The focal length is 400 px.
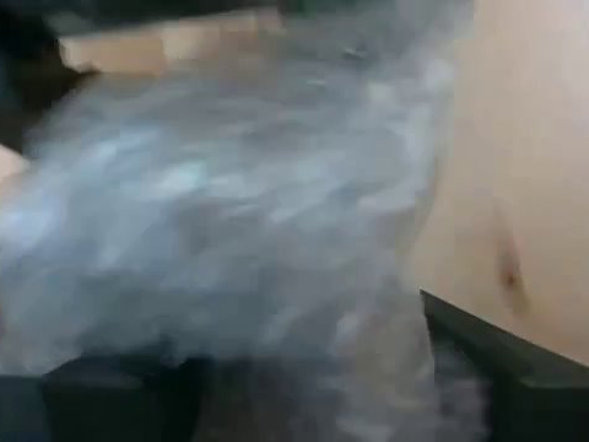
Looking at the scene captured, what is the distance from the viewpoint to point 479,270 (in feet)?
0.535

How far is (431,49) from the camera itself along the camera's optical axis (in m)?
0.182

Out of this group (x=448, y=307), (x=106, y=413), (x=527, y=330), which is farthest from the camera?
(x=527, y=330)

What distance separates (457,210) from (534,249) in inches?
1.26

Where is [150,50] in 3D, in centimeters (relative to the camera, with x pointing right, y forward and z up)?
(-7.0, 18.6, 8.2)

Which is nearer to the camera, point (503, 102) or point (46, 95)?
point (46, 95)

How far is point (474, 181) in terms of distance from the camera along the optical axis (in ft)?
0.559

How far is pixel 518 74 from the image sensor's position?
179mm

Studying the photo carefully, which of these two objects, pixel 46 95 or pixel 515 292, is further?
pixel 515 292

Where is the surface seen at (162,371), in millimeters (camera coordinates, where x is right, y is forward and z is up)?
(-21, 61, -24)

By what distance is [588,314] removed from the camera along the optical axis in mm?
158

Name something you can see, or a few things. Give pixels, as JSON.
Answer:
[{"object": "bubble wrap", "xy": [293, 332]}]

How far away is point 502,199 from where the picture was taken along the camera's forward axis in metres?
0.168

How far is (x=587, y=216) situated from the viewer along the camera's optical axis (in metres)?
0.165

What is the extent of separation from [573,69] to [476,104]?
0.139 ft

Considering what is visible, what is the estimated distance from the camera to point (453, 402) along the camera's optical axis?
7.5 centimetres
